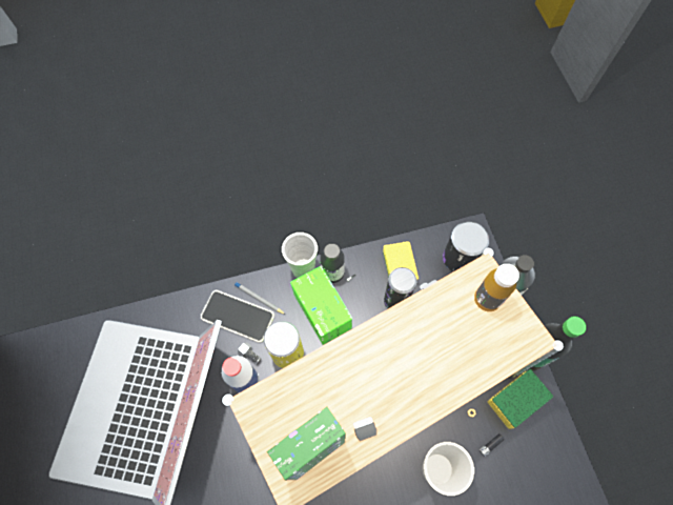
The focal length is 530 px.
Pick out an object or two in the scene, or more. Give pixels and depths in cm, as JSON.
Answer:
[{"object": "phone", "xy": [238, 316], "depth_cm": 109.9}, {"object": "can", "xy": [400, 286], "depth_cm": 98.8}, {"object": "bottle", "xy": [496, 287], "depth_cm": 76.5}, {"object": "cup", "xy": [448, 468], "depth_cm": 98.5}]

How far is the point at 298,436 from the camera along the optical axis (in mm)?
604

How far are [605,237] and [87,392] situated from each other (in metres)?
1.856

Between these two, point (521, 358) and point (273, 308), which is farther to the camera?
point (273, 308)

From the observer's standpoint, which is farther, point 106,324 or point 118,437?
point 106,324

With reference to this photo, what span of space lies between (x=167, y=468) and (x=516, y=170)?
1773 mm

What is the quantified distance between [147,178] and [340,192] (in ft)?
2.589

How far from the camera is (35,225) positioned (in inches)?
82.37

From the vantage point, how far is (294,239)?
1.070 meters

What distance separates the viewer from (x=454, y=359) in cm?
81.4

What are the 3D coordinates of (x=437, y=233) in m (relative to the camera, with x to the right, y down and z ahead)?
(0.225, -0.043, 1.178)

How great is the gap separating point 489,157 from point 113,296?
1579mm

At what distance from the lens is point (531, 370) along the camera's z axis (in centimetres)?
101.9

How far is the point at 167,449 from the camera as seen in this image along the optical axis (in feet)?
3.194

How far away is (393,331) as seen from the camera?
832mm

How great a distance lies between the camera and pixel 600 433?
176.8cm

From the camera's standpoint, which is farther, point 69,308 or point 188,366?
point 69,308

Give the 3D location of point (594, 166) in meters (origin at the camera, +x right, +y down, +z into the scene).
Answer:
(1.055, -0.350, 2.171)
